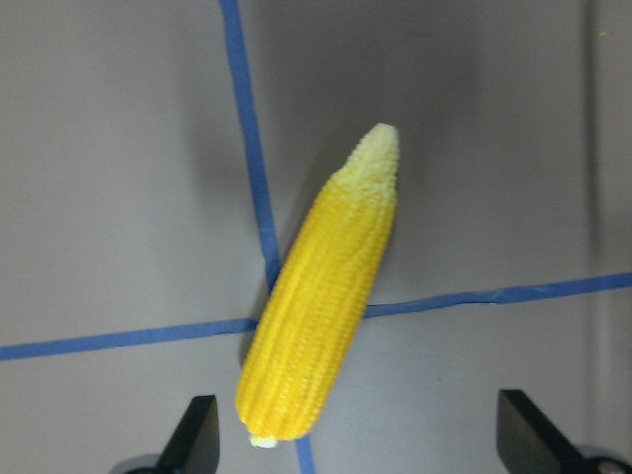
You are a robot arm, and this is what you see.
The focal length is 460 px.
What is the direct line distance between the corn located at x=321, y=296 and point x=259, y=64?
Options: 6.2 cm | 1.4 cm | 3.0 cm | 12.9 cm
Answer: 12.9 cm
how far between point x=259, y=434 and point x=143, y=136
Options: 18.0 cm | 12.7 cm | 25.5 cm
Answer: 18.0 cm
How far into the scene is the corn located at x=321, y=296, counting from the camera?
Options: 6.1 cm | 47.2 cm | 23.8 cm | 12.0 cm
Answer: 23.8 cm
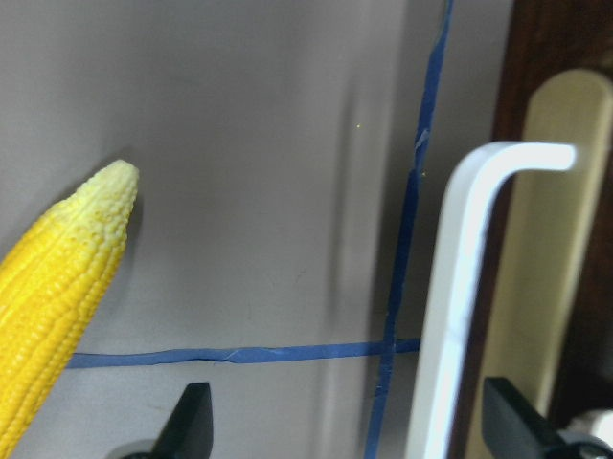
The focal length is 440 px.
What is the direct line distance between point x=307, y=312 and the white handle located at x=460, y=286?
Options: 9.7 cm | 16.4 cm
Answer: 16.4 cm
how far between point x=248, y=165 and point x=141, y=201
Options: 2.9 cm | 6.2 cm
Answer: 6.2 cm
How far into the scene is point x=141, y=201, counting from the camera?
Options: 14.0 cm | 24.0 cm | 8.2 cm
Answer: 24.0 cm
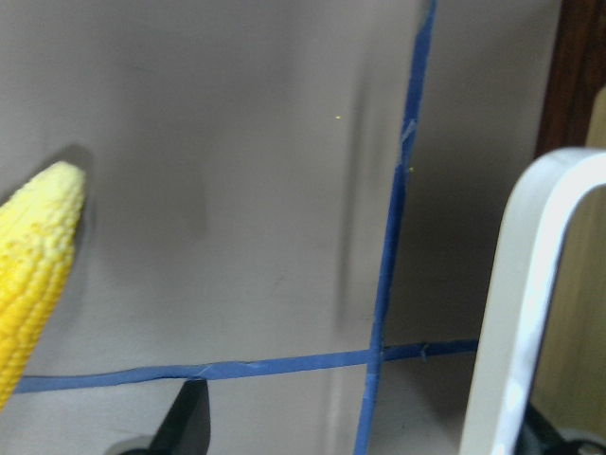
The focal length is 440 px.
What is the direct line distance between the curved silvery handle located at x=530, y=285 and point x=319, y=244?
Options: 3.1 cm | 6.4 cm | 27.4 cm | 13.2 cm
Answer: 13.2 cm
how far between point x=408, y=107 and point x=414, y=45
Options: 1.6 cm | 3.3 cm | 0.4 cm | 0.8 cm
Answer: 3.3 cm
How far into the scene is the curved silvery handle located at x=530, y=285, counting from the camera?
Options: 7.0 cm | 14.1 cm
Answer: 14.1 cm
